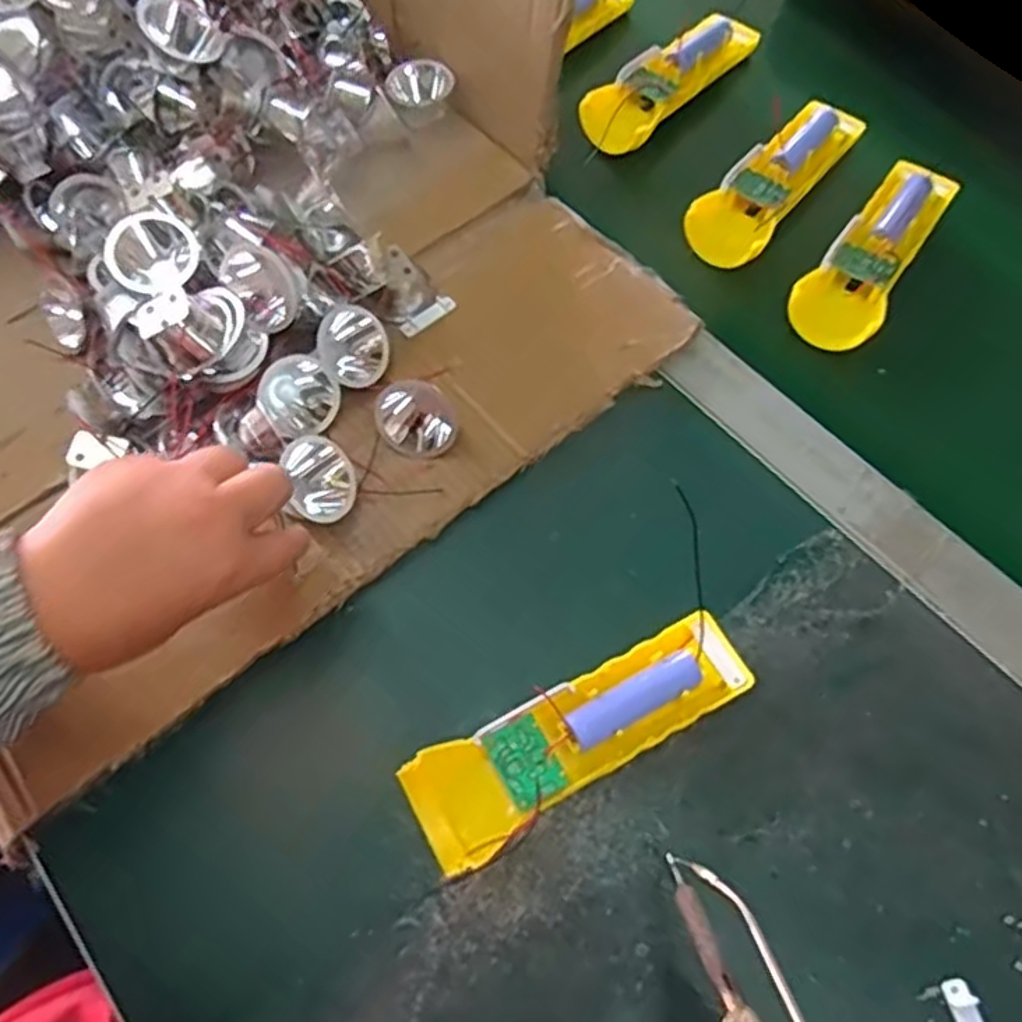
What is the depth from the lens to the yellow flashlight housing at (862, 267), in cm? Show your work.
Edge pixels: (948, 177), (807, 344)
Physical size parallel to the image plane: about 13.4 cm
Size in the image = sqrt((948 - 807)^2 + (344 - 177)^2) = 219 px
Focal length: about 800 px
Distance from the camera = focal length * physical size / size in the image = 800 * 13.4 / 219 = 48.9 cm
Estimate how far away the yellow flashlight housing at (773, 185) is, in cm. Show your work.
Edge pixels: (697, 257), (854, 116)
Physical size parallel to the image plane: about 13.7 cm
Size in the image = sqrt((854 - 697)^2 + (257 - 116)^2) = 211 px
Distance from the camera = focal length * physical size / size in the image = 800 * 13.7 / 211 = 51.9 cm
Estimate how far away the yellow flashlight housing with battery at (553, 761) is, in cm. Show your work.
Edge pixels: (421, 829), (723, 629)
Physical size parallel to the image plane: about 16.4 cm
Size in the image = sqrt((723 - 421)^2 + (829 - 629)^2) = 362 px
Distance from the camera = focal length * physical size / size in the image = 800 * 16.4 / 362 = 36.2 cm
